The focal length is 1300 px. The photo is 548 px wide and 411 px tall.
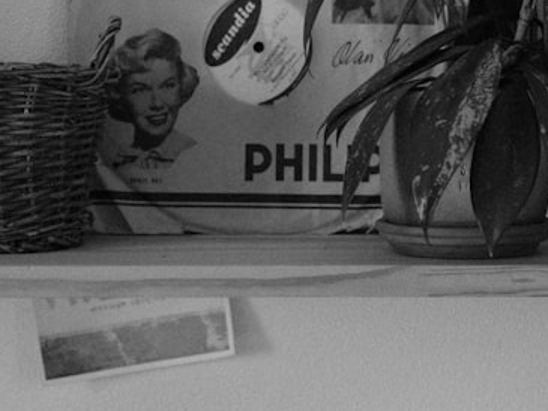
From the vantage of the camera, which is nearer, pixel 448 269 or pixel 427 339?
pixel 448 269

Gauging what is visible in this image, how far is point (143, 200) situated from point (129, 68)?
0.13 metres

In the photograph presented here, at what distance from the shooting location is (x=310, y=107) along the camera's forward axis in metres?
1.32

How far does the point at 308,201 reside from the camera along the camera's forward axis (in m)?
1.32

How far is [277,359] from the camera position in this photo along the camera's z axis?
1.36 metres

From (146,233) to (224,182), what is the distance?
9 centimetres

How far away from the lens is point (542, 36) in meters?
1.07

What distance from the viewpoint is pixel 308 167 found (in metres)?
1.32

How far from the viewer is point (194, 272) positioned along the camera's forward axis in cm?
108

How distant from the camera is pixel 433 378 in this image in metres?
1.35

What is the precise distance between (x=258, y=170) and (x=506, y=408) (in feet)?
1.17

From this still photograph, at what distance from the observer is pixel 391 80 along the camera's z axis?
1.06 meters

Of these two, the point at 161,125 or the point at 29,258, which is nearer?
the point at 29,258

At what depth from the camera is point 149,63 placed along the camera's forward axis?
1.33 metres

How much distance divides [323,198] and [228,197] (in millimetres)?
96

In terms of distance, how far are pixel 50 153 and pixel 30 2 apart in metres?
0.27

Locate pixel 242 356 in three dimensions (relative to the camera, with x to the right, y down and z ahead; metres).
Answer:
(-0.03, 0.16, 1.36)

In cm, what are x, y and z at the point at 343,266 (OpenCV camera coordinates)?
(6, 5, 107)

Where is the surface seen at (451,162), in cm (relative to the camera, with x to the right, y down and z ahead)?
(14, -3, 100)

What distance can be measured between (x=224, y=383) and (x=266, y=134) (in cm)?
26

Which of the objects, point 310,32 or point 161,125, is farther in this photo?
point 161,125
